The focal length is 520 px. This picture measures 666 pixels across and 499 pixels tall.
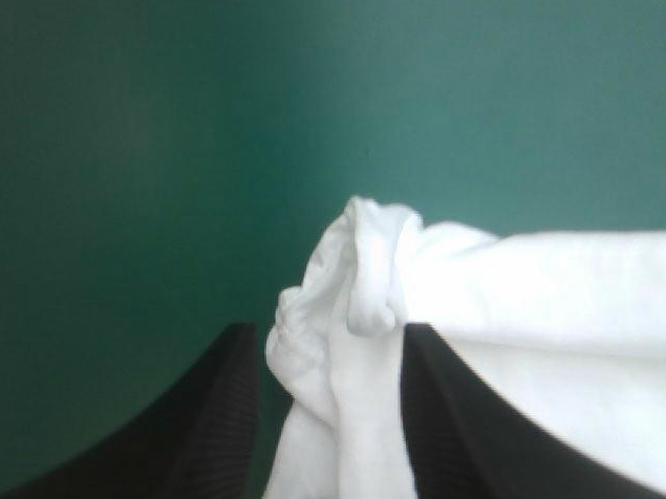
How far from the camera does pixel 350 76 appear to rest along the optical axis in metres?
0.229

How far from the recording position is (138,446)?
7.1 cm

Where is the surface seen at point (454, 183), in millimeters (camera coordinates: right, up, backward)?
(51, 28, -219)

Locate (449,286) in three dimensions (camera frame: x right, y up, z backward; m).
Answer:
(0.046, -0.015, -0.206)

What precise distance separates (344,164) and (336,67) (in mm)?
45

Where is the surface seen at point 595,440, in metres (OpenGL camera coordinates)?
(0.097, -0.071, -0.199)

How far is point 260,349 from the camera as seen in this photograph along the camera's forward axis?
22.4 cm

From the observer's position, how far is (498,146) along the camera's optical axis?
218 millimetres

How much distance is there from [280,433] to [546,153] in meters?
0.161

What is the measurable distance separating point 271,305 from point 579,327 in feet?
0.394

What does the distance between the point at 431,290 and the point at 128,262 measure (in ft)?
0.448

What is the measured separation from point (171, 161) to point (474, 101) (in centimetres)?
13.9

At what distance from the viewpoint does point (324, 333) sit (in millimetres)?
214

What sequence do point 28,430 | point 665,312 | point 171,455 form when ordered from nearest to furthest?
1. point 171,455
2. point 665,312
3. point 28,430

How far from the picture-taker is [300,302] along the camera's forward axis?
216mm

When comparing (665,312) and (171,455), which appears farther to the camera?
(665,312)

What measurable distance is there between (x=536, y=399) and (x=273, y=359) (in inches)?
4.07

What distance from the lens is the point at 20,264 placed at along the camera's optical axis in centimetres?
24.5

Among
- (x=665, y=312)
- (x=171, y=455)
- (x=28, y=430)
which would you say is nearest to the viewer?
(x=171, y=455)

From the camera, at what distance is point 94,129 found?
0.246 m

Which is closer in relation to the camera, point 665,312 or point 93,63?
point 665,312

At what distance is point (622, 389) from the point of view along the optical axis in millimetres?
199
